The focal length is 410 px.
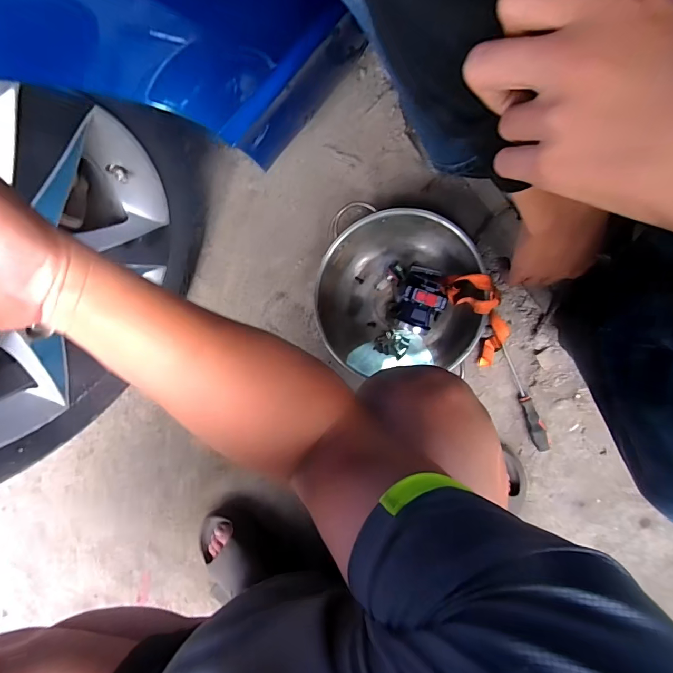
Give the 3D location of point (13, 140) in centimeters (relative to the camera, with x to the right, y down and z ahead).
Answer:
(-28.3, -17.0, 39.5)

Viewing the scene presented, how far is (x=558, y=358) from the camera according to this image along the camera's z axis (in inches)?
25.23

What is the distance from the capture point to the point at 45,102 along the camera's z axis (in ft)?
1.32

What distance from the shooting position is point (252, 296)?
2.403ft

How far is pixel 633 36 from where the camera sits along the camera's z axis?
0.520ft

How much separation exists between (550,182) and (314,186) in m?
0.56

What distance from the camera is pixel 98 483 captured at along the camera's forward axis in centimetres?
78.1

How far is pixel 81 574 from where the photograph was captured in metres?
0.77

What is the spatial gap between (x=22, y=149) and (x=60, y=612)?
0.82m

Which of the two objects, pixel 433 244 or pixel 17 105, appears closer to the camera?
pixel 17 105

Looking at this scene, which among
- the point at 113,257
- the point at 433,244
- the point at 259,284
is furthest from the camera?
the point at 259,284

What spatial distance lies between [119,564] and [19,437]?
36.2 cm

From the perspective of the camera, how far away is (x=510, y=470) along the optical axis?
63.2 cm

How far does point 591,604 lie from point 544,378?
1.788 ft

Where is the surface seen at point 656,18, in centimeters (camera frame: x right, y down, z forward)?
(11.9, -11.7, 15.6)

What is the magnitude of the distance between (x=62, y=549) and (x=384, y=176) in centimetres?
90.6

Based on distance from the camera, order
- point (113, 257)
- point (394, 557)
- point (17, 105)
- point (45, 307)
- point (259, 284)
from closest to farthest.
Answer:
point (394, 557), point (45, 307), point (17, 105), point (113, 257), point (259, 284)

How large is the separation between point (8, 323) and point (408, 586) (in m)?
0.28

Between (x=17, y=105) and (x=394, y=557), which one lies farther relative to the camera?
(x=17, y=105)

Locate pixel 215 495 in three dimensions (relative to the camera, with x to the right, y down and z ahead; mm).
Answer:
(-219, 293, 740)

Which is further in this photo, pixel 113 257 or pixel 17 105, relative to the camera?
pixel 113 257

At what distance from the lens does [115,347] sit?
284 millimetres

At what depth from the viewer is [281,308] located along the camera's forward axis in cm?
72.9
